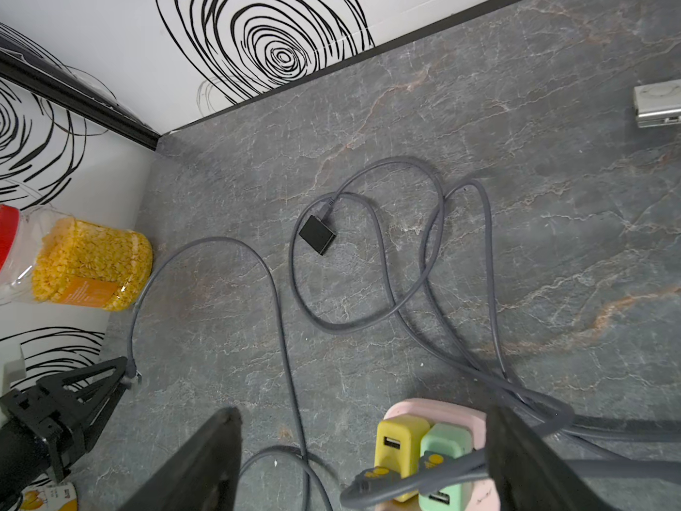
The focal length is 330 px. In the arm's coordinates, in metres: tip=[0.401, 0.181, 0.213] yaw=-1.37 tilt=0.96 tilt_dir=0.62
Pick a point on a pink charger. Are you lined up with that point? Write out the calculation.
Pink charger: pixel (456, 417)
Spot straight below the gripper: (491, 396)
Error right in the picture ≈ -0.022 m
Error up in the picture ≈ -0.014 m
Picture right, in the arm's axes = (cos(yaw), sin(yaw)) = (cos(-1.37), sin(-1.37)) = (0.199, -0.980)
Picture up, in the arm's axes = (-sin(yaw), cos(yaw)) = (0.980, 0.199)
Move = error right · picture right + error up · picture up = -0.022 · (0.199, -0.980) + (-0.014) · (0.980, 0.199) = (-0.018, 0.019) m
Goal = tip + move = (0.401, 0.181) + (-0.018, 0.019) = (0.383, 0.200) m
Distance to move = √((-0.018)² + 0.019²) = 0.026 m
Lined up (within 0.02 m)? 0.026 ≥ 0.02, so no
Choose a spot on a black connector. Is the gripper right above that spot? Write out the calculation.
Black connector: pixel (317, 233)
Spot straight below the gripper: (491, 396)
Error right in the picture ≈ -0.170 m
Error up in the picture ≈ 0.156 m
Picture right, in the arm's axes = (cos(yaw), sin(yaw)) = (cos(-1.37), sin(-1.37)) = (0.199, -0.980)
Picture up, in the arm's axes = (-sin(yaw), cos(yaw)) = (0.980, 0.199)
Move = error right · picture right + error up · picture up = -0.170 · (0.199, -0.980) + 0.156 · (0.980, 0.199) = (0.119, 0.198) m
Goal = tip + move = (0.401, 0.181) + (0.119, 0.198) = (0.520, 0.379) m
Distance to move = √(0.119² + 0.198²) = 0.231 m
Lined up (within 0.02 m)? 0.231 ≥ 0.02, so no
